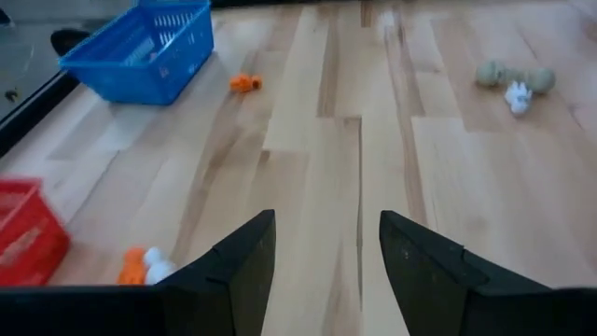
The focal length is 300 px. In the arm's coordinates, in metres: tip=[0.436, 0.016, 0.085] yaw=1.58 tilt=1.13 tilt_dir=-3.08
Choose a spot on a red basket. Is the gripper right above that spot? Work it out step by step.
Red basket: at (34, 237)
Where the gripper would land: (335, 313)
Offset right in the picture ≈ -0.189 m
Offset up in the picture ≈ 0.040 m
Picture right, in the arm's axes = (cos(yaw), sin(yaw)) = (cos(1.58), sin(1.58)) = (-0.009, 1.000)
Picture up, in the arm's axes = (-sin(yaw), cos(yaw)) = (-1.000, -0.009)
Move = offset right × picture right + offset up × picture up = -0.189 × (-0.009, 1.000) + 0.040 × (-1.000, -0.009) = (-0.038, -0.189) m
Goal = tip + move = (0.436, 0.016) + (-0.038, -0.189) = (0.398, -0.173) m
Distance to move = √((-0.038)² + (-0.189)²) = 0.193 m
Lined up (within 0.02 m)? 0.193 ≥ 0.02, so no
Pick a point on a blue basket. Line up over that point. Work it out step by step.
Blue basket: at (160, 57)
Where the gripper would land: (335, 313)
Offset right in the picture ≈ -0.153 m
Offset up in the picture ≈ 0.223 m
Picture right, in the arm's axes = (cos(yaw), sin(yaw)) = (cos(1.58), sin(1.58)) = (-0.009, 1.000)
Picture up, in the arm's axes = (-sin(yaw), cos(yaw)) = (-1.000, -0.009)
Move = offset right × picture right + offset up × picture up = -0.153 × (-0.009, 1.000) + 0.223 × (-1.000, -0.009) = (-0.222, -0.155) m
Goal = tip + move = (0.436, 0.016) + (-0.222, -0.155) = (0.214, -0.139) m
Distance to move = √((-0.222)² + (-0.155)²) = 0.271 m
Already lined up (within 0.02 m)? 0.271 ≥ 0.02, so no
